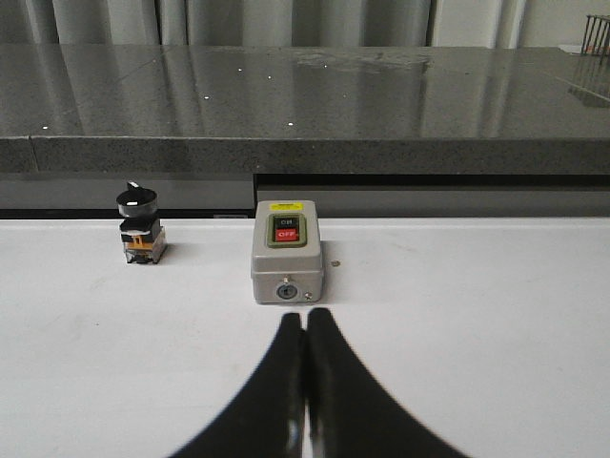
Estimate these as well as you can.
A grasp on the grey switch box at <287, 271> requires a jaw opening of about 5.6 centimetres.
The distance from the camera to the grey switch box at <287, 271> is 37.8 centimetres.
